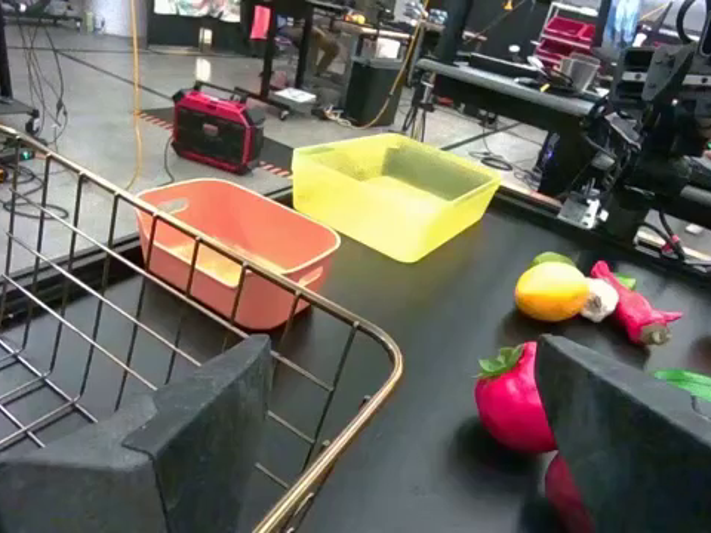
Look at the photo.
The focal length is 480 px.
the spot at (107, 327) z distance from camera (cm) ... 33.2
depth at the spot at (606, 228) (cm) ... 68.4
distance camera to the spot at (294, 65) (cm) ... 482.6
farther one between the spot at (605, 373) and the spot at (636, 363) ... spot at (636, 363)
depth at the spot at (645, 311) (cm) ... 46.3
the spot at (332, 200) to the spot at (107, 327) dist (cm) ... 27.2
distance between the spot at (294, 65) and the spot at (636, 363) (cm) ... 494.8
